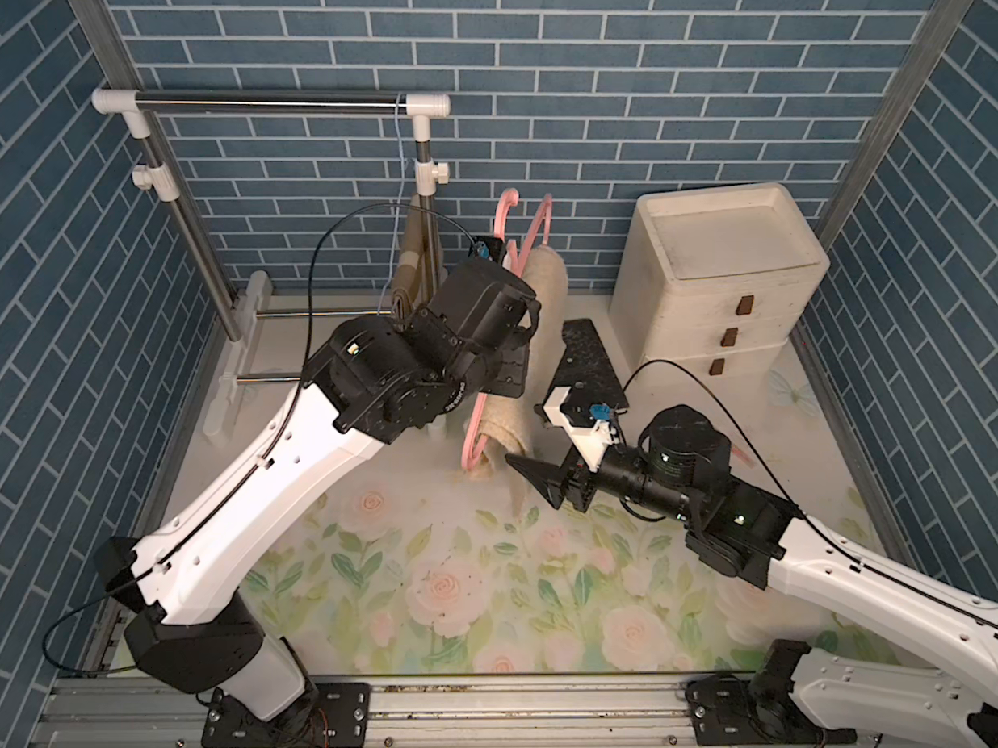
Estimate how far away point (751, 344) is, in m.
1.028
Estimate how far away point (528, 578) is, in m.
0.867
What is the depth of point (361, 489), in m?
0.953
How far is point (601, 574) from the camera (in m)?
0.868
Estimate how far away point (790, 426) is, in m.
1.040
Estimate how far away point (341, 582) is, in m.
0.862
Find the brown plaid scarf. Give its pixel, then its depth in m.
(424, 256), 0.939 m
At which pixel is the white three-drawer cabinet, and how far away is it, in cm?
(711, 284), 90.9 cm
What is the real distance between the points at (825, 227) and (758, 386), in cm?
32.6
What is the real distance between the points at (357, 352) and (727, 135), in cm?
84.8
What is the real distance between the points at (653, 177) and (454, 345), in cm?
76.7
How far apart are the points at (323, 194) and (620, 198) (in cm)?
54.7
